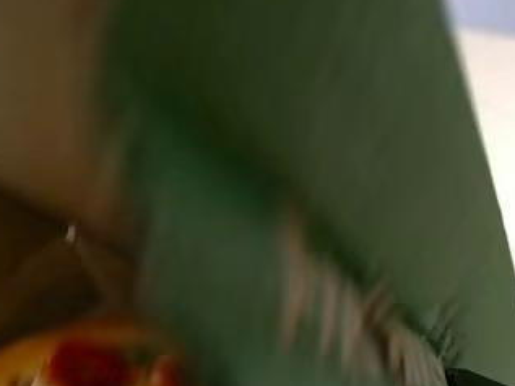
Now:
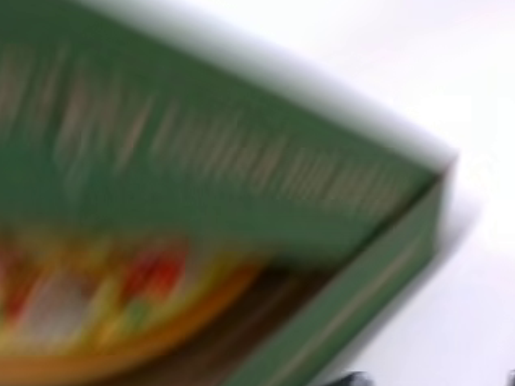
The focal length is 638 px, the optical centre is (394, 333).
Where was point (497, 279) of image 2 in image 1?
out of view
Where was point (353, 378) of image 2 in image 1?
on the gripper
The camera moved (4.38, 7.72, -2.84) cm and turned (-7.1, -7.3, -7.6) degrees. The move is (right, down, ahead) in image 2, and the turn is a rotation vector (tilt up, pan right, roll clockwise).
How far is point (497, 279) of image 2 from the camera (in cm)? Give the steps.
In image 1: out of view, so can't triangulate
Depth by eye: about 24.9 cm
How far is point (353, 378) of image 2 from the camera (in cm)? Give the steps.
In image 1: it moves with the camera, so can't triangulate
Depth by eye: about 9.4 cm
